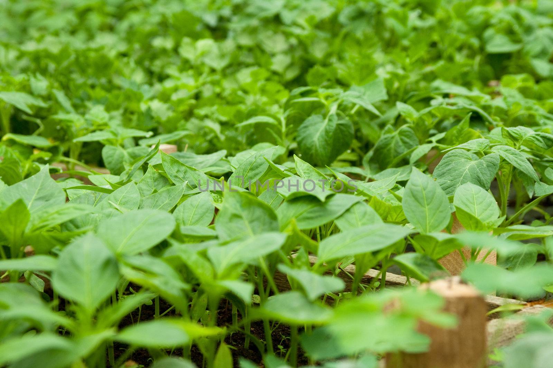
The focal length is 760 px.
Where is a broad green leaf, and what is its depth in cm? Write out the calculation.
Location: (361, 241)
Opposite edges: (317, 253), (409, 229)
Size in pixels = sqrt((409 - 317)^2 + (253 - 229)^2) = 95 px
Actual size ≈ 7.2 cm
Distance from the camera = focal length * actual size / size in pixels = 760 * 7.2 / 95 = 57.6 cm
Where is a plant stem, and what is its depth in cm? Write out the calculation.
Location: (502, 195)
Opposite edges: (498, 173), (504, 215)
Size in pixels = sqrt((504 - 498)^2 + (215 - 173)^2) = 42 px
Actual size ≈ 4.4 cm
Distance from the camera = focal length * actual size / size in pixels = 760 * 4.4 / 42 = 79.6 cm
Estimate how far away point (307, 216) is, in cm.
60.7
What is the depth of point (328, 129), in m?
0.852
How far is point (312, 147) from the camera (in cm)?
84.7
